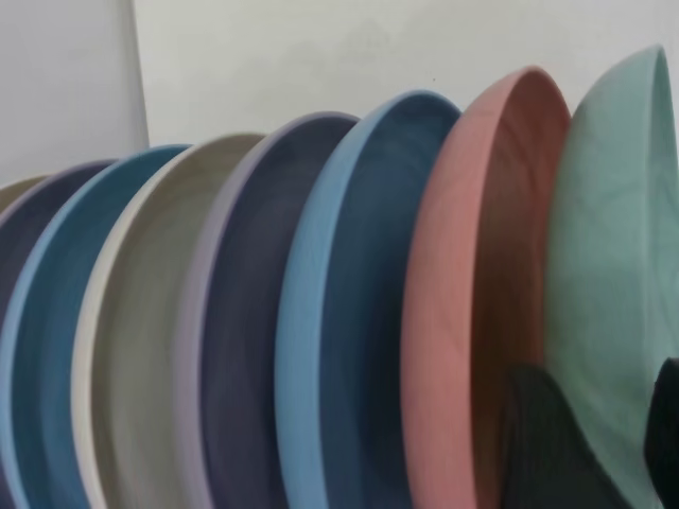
Range to the surface at (22, 65)?
A) 0.846 meters
B) 0.560 meters
C) 0.370 meters
C)
Which is farther out, the surface at (473, 171) or the surface at (473, 73)?
A) the surface at (473, 171)
B) the surface at (473, 73)
B)
Measure the surface at (637, 49) to the surface at (522, 64), straight line.
A) 0.054 meters
B) 0.016 meters
C) 0.009 meters
D) 0.030 meters
A)
